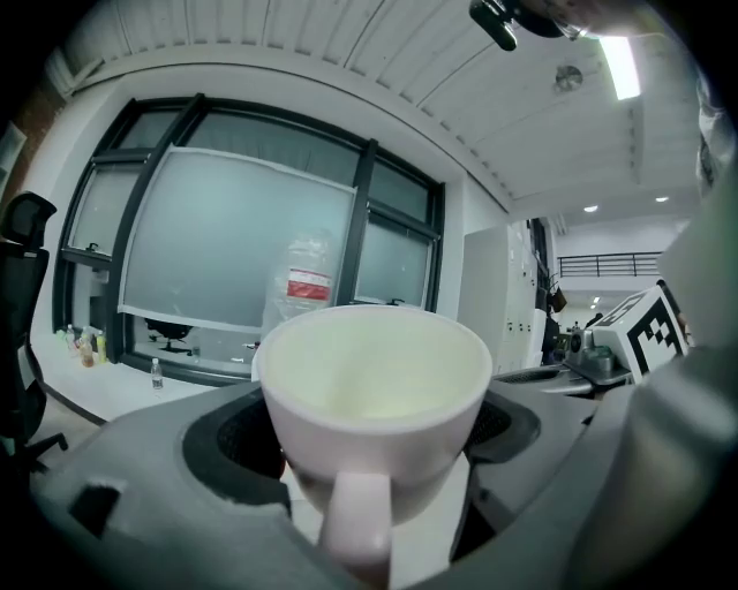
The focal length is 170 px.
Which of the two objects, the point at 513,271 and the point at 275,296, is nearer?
the point at 275,296

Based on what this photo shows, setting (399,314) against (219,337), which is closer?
(399,314)

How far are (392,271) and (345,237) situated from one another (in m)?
0.49

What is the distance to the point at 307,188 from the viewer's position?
3.673 ft

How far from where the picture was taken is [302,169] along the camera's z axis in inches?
45.06

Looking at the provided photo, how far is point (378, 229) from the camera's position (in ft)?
4.62

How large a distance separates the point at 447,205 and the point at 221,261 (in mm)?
2043

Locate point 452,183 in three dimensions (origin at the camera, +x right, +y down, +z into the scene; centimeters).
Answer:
(90.0, -121.5, 160.4)

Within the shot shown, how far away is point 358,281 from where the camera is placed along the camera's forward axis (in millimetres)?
1334

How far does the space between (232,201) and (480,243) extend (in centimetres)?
187.2

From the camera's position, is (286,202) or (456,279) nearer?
(286,202)

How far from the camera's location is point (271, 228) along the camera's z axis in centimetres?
102.9

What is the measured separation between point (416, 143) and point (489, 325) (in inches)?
65.05

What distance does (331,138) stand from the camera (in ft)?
3.98

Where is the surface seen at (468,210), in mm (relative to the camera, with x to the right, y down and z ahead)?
(984, -848, 1500)

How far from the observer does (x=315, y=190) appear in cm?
114.8

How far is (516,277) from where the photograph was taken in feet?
3.68

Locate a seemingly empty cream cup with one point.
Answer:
(375, 363)
